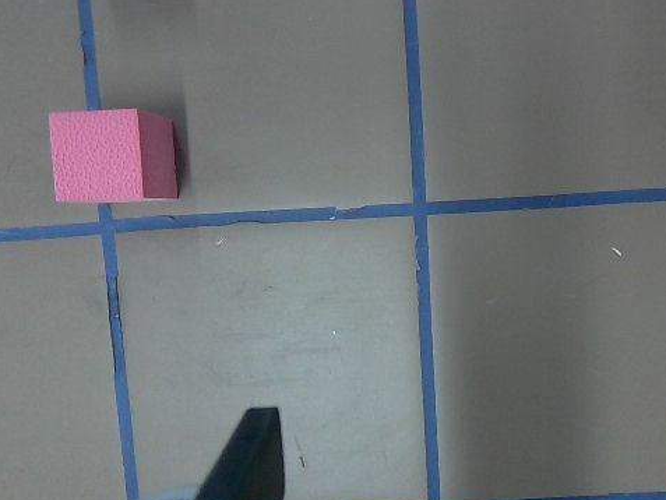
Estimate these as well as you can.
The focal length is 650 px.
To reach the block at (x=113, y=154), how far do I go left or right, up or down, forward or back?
Left by 22.7 cm, then up by 5.1 cm, then forward by 28.2 cm.
